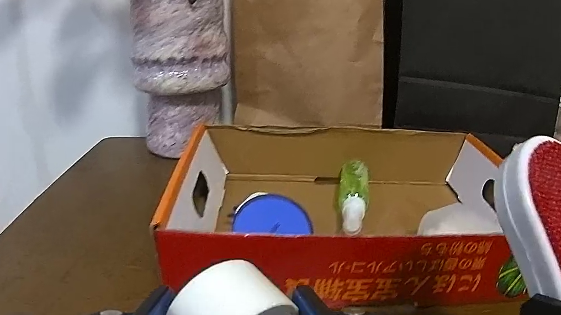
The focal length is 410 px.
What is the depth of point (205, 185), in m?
0.399
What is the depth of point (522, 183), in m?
0.131
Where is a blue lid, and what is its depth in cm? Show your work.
Pixel: (271, 214)
Edge pixels: (233, 212), (307, 215)
Size in pixels = sqrt((307 - 233)^2 + (215 - 212)^2) = 74 px
Actual size: about 6.2 cm
Distance = focal length * actual size / size in pixels = 410 * 6.2 / 74 = 34.4 cm
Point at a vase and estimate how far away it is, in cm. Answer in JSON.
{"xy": [180, 57], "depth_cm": 47.7}
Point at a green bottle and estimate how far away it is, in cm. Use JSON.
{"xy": [353, 185], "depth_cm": 41.7}
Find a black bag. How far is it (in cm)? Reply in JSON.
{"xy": [476, 35], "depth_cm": 42.4}
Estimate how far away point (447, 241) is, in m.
0.253
